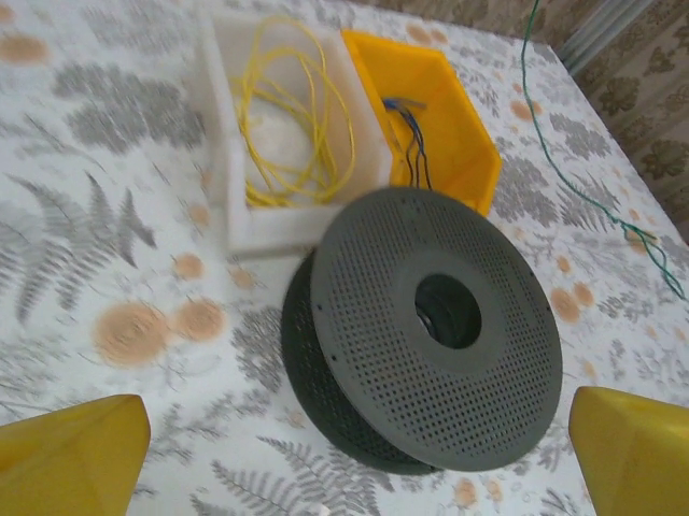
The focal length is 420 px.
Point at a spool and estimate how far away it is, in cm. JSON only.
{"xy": [422, 354], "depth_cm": 25.7}
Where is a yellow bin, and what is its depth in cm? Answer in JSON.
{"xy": [393, 69], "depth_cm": 41.1}
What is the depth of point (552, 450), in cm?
34.9
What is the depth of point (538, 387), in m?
0.28
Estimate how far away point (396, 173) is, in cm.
31.8
